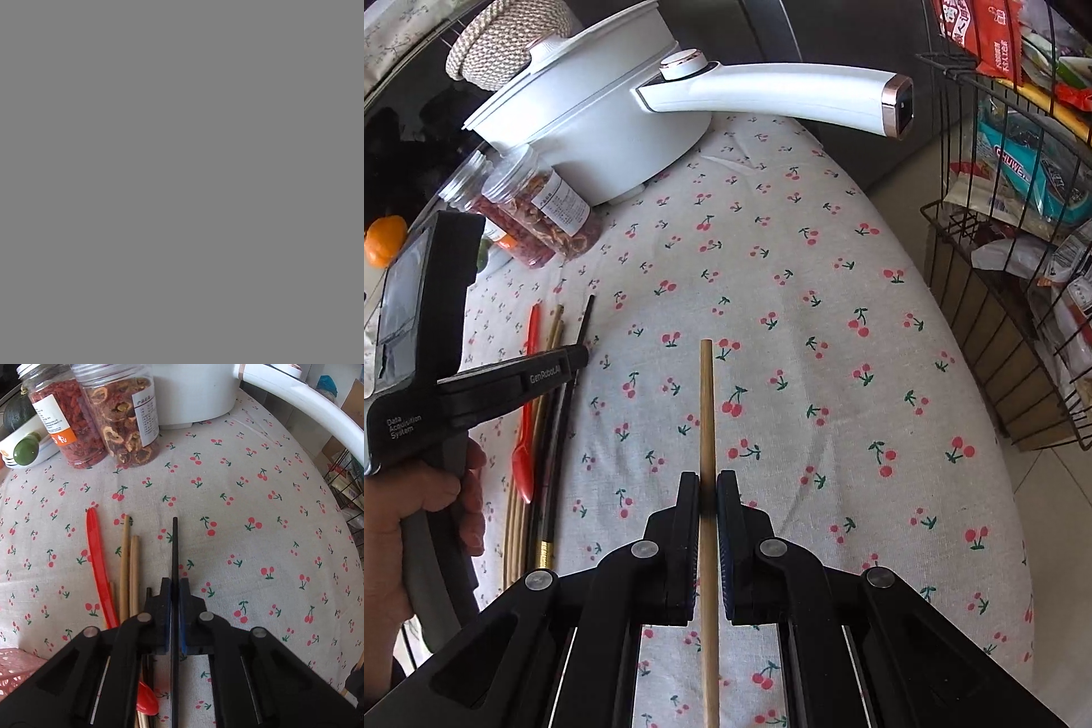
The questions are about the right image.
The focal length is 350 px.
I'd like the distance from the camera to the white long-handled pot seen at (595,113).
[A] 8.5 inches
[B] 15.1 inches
[A] 8.5 inches
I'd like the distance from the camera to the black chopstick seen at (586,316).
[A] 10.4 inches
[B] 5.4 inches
[A] 10.4 inches
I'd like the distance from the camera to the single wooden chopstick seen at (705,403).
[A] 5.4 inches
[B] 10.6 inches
[A] 5.4 inches
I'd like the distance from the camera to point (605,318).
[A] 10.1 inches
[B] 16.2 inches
[A] 10.1 inches
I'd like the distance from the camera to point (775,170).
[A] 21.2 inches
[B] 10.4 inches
[B] 10.4 inches
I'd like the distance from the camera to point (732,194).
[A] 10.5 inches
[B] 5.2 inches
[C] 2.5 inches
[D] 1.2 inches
[A] 10.5 inches
